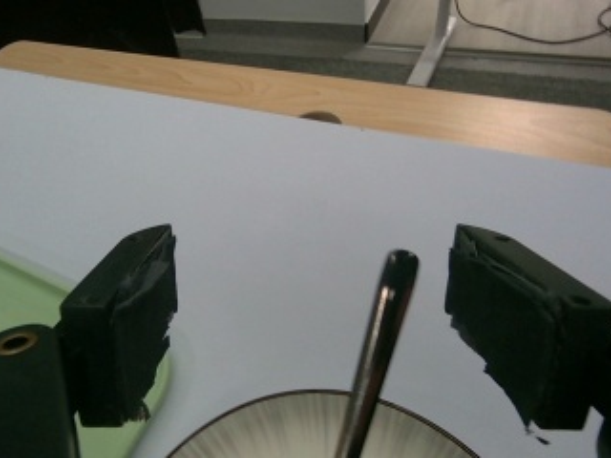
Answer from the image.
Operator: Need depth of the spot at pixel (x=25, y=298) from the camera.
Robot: It's roughly 10.9 inches from the lens.
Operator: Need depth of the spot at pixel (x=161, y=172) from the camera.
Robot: It's roughly 13.7 inches from the lens.
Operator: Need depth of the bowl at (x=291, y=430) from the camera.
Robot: It's roughly 7.6 inches from the lens.
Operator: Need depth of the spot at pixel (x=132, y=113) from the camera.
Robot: It's roughly 16.1 inches from the lens.
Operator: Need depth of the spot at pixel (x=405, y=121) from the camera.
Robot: It's roughly 15.2 inches from the lens.
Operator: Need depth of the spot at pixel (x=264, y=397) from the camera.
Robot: It's roughly 7.6 inches from the lens.
